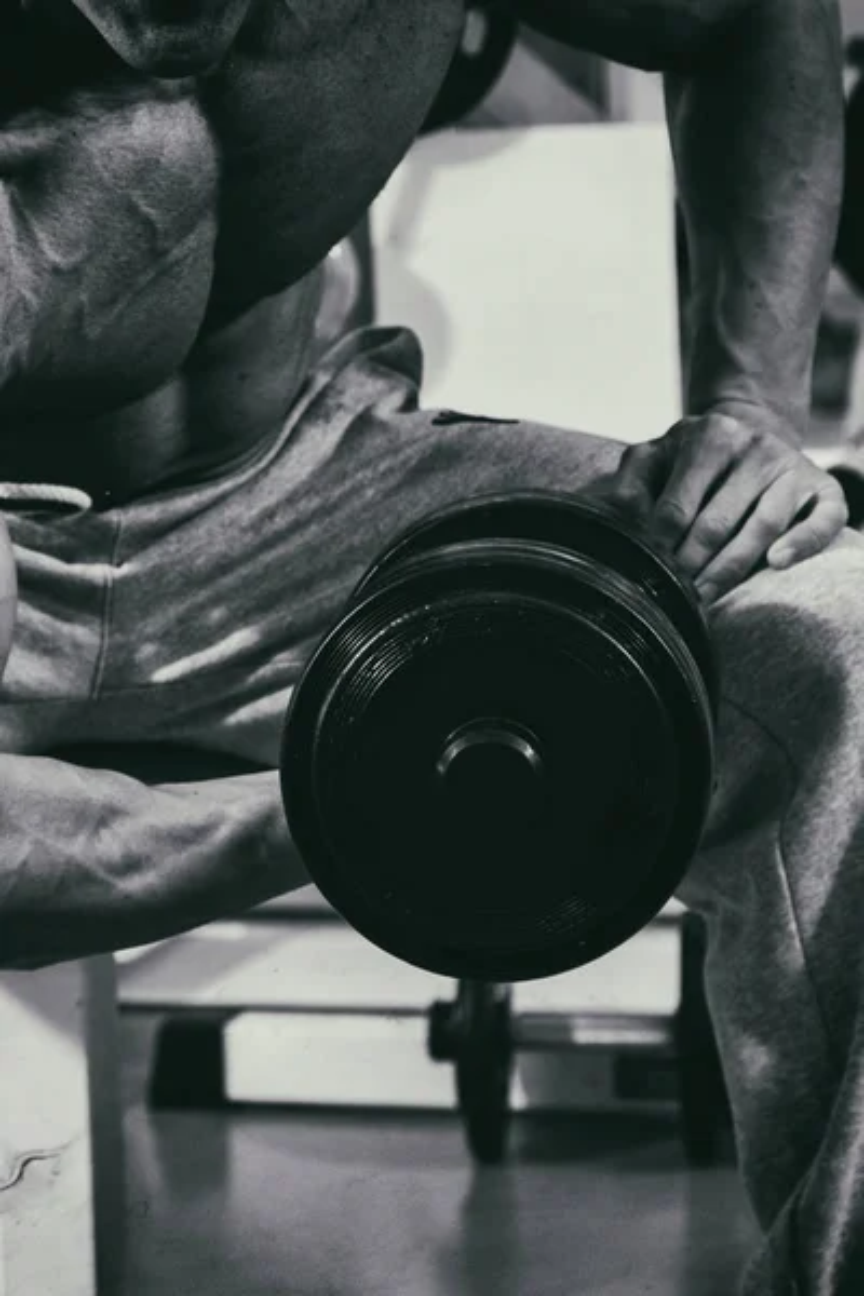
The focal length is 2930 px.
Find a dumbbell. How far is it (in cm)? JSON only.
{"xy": [506, 739], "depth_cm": 145.5}
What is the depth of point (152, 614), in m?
1.792
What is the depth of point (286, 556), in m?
1.803
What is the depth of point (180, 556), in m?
1.794
